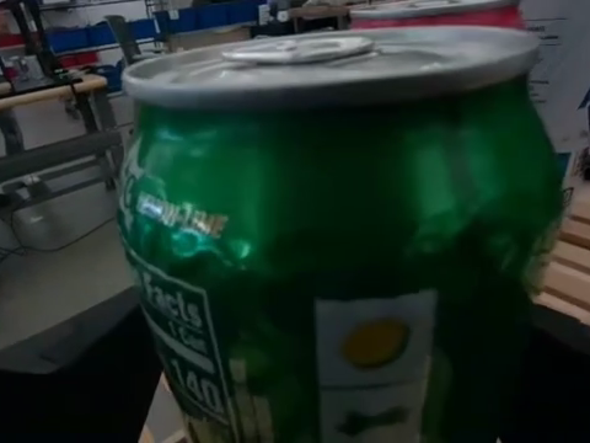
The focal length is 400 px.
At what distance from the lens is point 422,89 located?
4.7 centimetres

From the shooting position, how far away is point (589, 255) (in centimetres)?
47.3

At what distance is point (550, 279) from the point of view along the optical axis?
44.3cm

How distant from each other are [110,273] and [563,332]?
2183mm

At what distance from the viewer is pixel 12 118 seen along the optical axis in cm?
219.1

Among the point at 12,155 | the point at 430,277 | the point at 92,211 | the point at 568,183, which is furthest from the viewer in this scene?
the point at 92,211

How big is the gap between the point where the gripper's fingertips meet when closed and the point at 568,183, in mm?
170

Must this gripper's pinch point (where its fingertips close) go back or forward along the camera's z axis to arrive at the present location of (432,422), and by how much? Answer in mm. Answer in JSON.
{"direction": "back", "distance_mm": 46}

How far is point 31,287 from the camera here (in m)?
1.95

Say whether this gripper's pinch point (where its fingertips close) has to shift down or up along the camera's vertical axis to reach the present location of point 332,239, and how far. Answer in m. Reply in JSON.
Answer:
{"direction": "up", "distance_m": 0.018}

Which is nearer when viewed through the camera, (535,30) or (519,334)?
(519,334)

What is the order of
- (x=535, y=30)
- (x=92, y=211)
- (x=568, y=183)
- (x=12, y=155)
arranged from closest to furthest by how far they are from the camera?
(x=535, y=30), (x=568, y=183), (x=12, y=155), (x=92, y=211)

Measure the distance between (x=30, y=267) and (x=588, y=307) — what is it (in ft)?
7.99

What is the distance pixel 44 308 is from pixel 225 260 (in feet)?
6.96

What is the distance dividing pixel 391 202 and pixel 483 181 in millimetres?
12

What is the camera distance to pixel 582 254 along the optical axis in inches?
18.78

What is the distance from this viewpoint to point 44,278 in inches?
78.73

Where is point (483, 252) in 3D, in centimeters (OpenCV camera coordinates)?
(2.4, 0.4, 5.1)

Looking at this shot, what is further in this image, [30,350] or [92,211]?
[92,211]

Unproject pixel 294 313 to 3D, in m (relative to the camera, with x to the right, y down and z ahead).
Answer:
(0.000, 0.012, 0.052)

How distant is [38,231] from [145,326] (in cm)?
284.9

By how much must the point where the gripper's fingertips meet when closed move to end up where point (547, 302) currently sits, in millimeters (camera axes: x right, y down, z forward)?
(252, 63, 303)

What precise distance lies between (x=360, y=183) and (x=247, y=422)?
4.3 centimetres

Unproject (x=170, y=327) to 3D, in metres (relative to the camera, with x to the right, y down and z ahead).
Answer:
(-0.019, 0.016, 0.061)

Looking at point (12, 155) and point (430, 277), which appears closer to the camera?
point (430, 277)

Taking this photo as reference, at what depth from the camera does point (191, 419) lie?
7.3 centimetres

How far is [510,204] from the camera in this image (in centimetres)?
5.2
